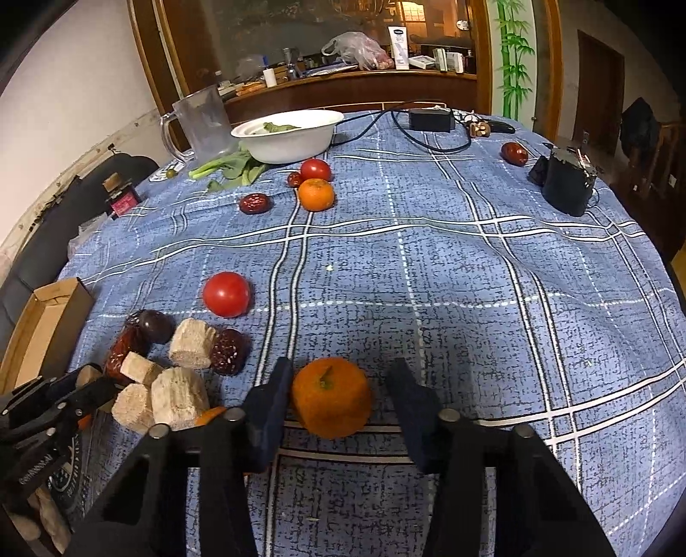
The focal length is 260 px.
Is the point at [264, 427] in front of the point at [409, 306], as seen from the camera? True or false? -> True
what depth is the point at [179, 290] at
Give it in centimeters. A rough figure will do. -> Roughly 19 cm
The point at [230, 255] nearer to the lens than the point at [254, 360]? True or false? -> False
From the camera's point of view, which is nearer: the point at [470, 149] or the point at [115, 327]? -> The point at [115, 327]
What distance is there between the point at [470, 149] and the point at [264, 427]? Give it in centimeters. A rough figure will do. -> Roughly 38 cm
